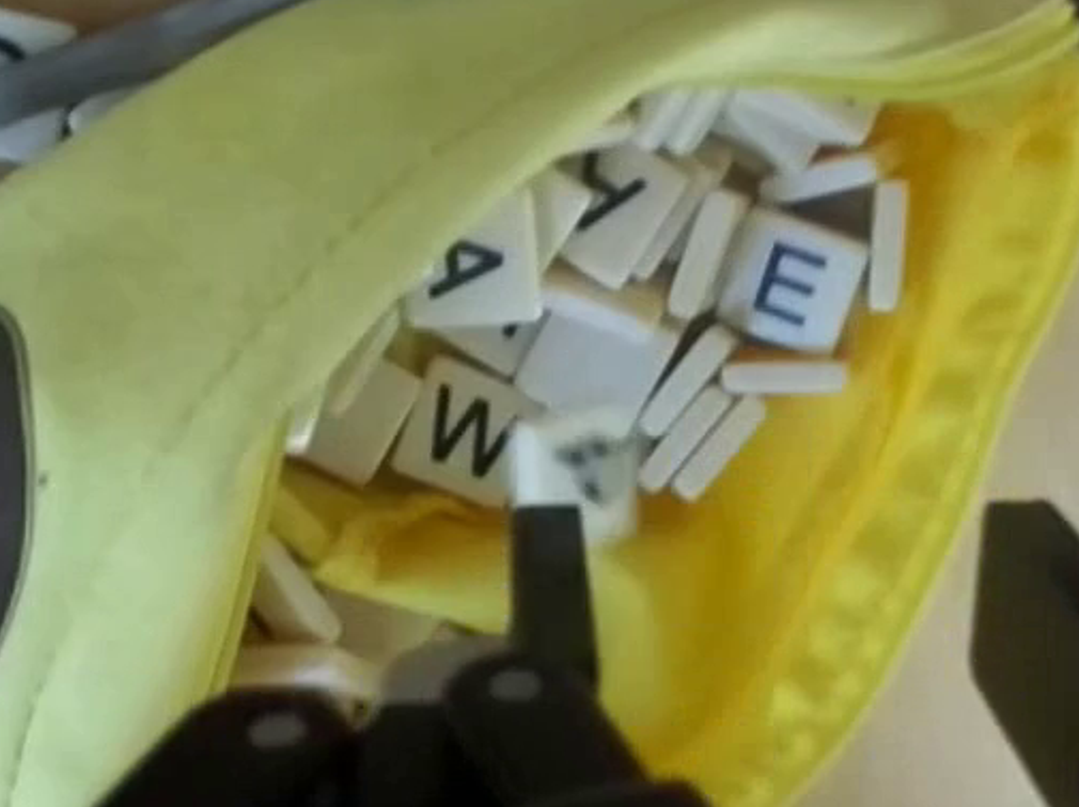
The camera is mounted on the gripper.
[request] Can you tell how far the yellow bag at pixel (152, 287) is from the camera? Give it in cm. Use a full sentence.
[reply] In camera coordinates, the yellow bag at pixel (152, 287) has a depth of 18.2 centimetres.
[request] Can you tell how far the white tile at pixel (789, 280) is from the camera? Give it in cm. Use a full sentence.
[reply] In camera coordinates, the white tile at pixel (789, 280) has a depth of 22.7 centimetres.
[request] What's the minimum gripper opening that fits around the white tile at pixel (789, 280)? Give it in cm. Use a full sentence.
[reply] The white tile at pixel (789, 280) has a width of 1.8 centimetres.
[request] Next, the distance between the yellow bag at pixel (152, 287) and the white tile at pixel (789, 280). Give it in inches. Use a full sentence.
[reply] The yellow bag at pixel (152, 287) and the white tile at pixel (789, 280) sit about 3.7 inches from each other.
